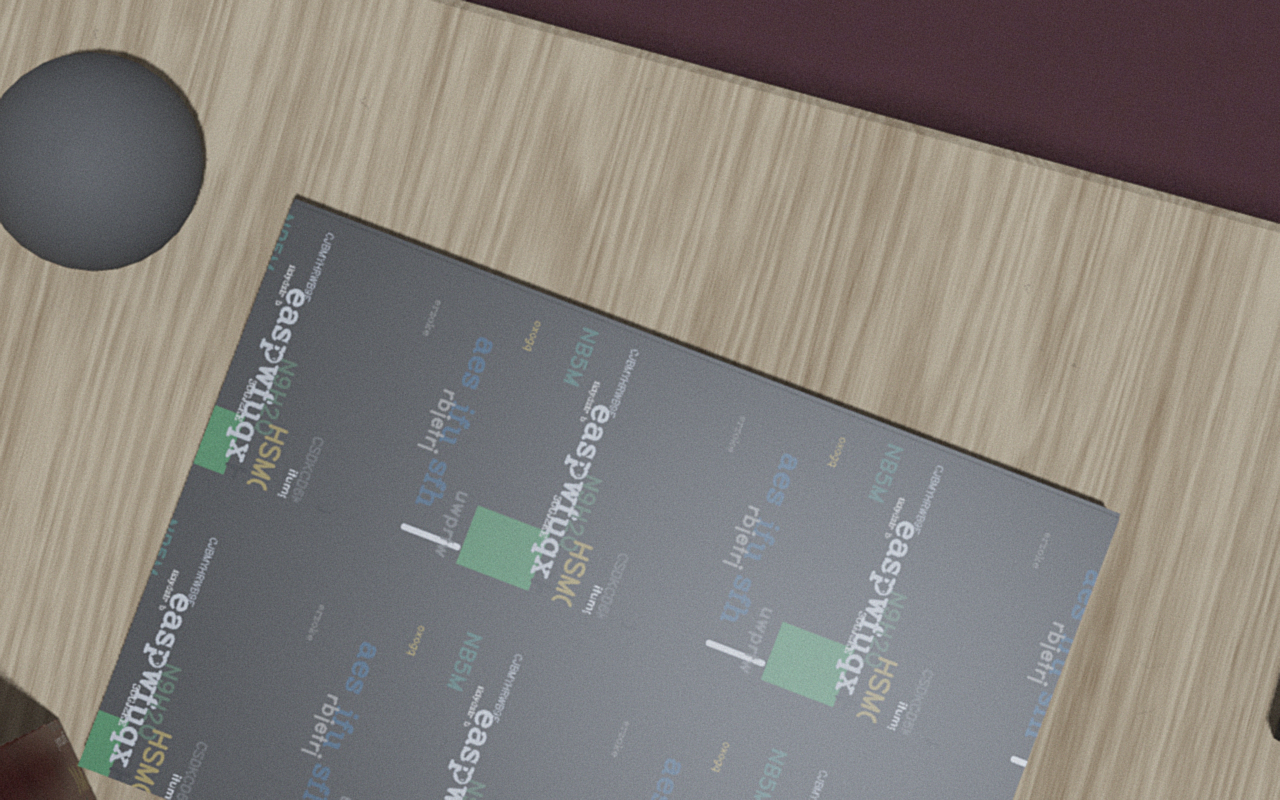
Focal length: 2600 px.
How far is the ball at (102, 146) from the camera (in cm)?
50.3
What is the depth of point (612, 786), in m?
0.52
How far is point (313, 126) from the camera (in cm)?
53.3
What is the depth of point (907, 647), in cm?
51.6
